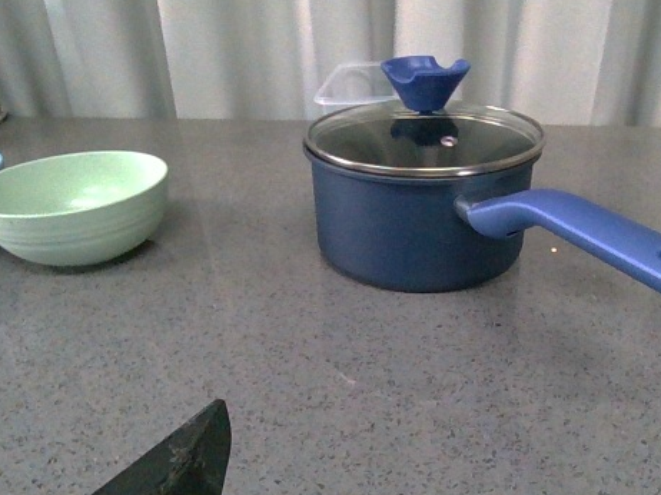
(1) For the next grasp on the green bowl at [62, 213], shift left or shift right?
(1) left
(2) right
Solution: 1
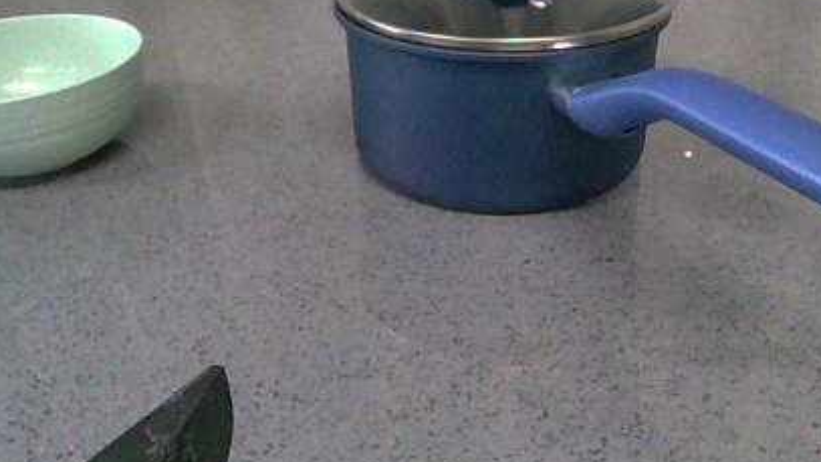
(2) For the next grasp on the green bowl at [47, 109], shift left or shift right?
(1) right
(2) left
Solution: 2
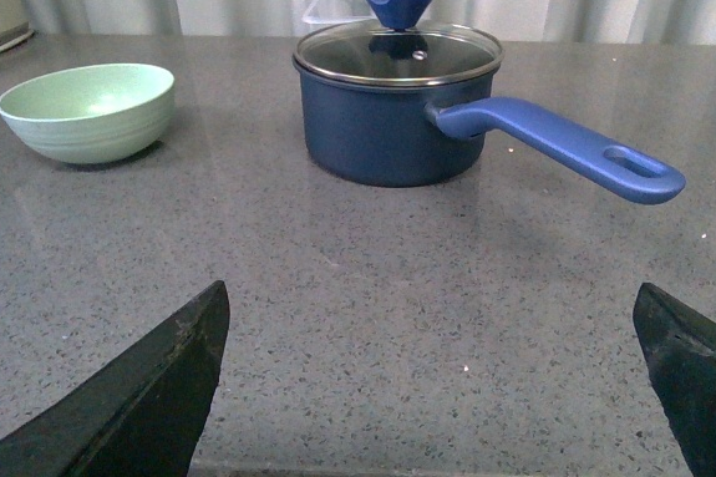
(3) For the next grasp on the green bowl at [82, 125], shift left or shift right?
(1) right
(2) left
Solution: 2
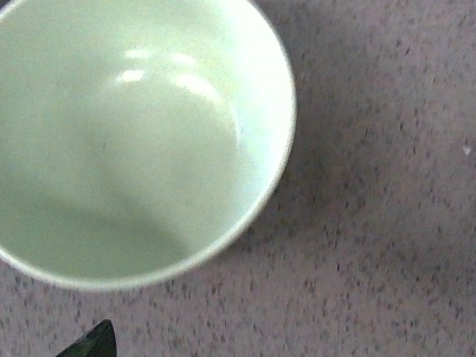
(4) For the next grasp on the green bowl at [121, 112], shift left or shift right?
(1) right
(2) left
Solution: 2
